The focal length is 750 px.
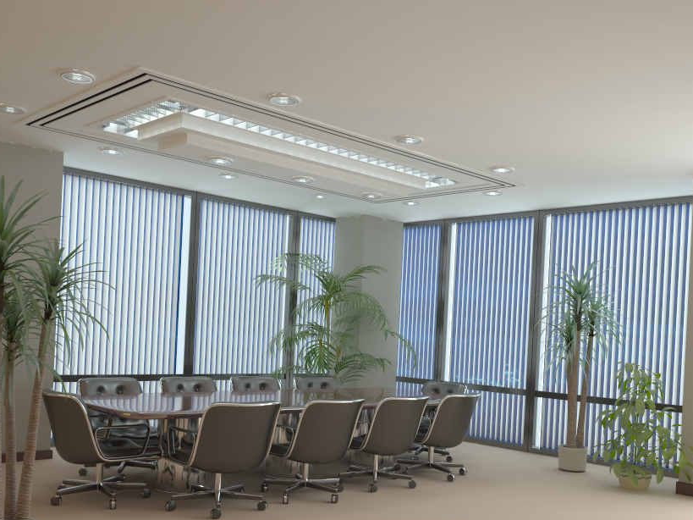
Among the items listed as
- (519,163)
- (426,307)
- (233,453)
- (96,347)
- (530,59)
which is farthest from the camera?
(426,307)

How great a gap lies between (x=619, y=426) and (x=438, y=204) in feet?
11.3

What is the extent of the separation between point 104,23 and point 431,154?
11.0ft

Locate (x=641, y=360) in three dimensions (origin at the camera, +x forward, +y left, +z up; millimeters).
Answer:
(8313, -3342, -1132)

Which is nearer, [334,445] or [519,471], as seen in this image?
[334,445]

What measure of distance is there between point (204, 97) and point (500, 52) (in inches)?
86.6

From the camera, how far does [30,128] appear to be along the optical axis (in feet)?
22.0

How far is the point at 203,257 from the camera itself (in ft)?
31.4

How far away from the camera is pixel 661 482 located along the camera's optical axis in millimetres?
7494

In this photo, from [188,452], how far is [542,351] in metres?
5.24

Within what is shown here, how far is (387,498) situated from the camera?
6.19m

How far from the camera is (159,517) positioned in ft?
17.3

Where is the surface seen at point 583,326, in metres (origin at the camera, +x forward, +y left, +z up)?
(8.04, -2.58, -0.72)

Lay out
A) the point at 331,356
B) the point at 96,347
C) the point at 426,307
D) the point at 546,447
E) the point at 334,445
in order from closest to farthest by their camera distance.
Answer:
1. the point at 334,445
2. the point at 96,347
3. the point at 546,447
4. the point at 331,356
5. the point at 426,307

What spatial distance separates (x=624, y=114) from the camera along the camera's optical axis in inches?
213

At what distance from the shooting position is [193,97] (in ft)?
18.3

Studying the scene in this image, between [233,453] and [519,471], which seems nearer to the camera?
[233,453]

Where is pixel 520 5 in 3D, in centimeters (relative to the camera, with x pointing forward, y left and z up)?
(379, -86, 124)

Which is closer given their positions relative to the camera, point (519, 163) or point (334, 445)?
point (334, 445)

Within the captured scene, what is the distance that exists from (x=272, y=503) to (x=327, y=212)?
5321 mm

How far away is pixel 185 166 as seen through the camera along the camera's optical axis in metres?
7.95

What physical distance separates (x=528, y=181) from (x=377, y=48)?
3.78 meters

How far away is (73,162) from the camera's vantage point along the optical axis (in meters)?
8.04
